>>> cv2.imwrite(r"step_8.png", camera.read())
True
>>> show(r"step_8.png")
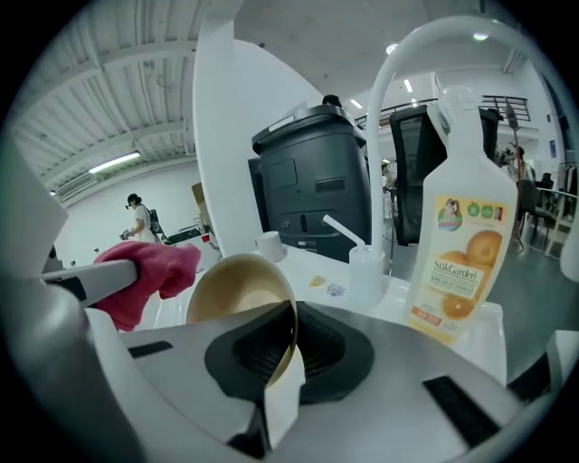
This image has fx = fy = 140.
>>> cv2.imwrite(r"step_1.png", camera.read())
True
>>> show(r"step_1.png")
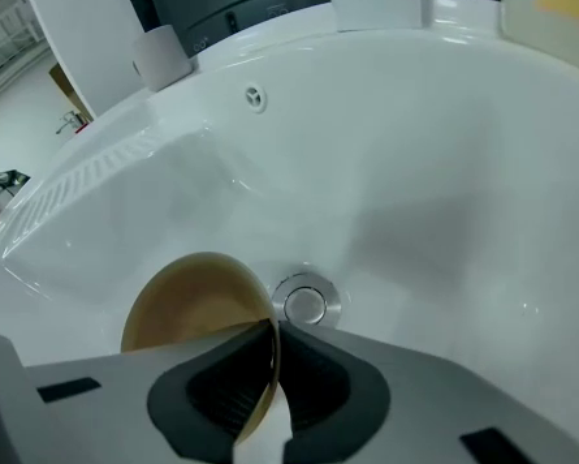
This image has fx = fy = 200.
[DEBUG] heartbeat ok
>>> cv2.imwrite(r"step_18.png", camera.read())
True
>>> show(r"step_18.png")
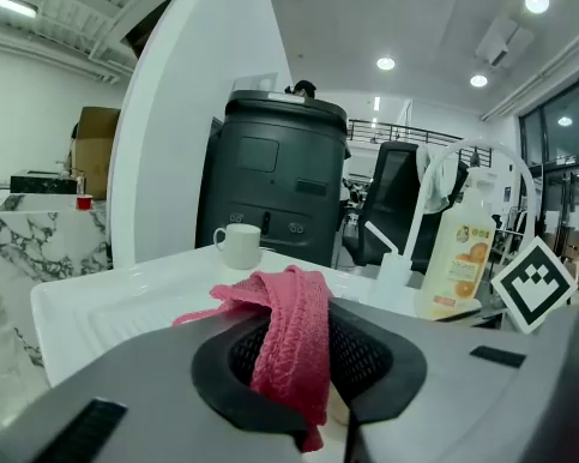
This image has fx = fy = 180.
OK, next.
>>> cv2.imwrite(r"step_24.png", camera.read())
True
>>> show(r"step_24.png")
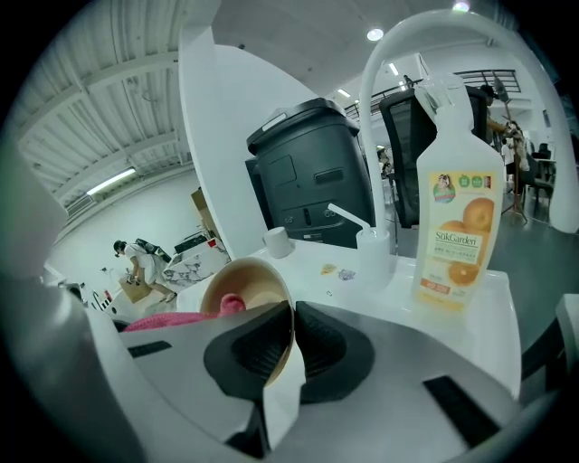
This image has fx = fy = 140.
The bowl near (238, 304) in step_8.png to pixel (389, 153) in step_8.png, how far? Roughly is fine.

5.36 meters

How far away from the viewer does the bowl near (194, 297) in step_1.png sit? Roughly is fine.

0.13 meters

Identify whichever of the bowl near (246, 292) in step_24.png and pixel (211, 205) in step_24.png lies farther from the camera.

Pixel (211, 205) in step_24.png

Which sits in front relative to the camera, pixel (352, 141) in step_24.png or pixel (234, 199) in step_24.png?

Pixel (352, 141) in step_24.png

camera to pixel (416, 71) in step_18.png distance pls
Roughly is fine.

3.03 meters

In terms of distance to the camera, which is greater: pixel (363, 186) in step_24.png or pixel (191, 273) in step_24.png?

Pixel (191, 273) in step_24.png

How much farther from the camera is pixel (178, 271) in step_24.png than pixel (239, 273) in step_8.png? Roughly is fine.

0.64 meters

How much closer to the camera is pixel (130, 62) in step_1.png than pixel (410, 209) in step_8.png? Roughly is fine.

0.20 meters

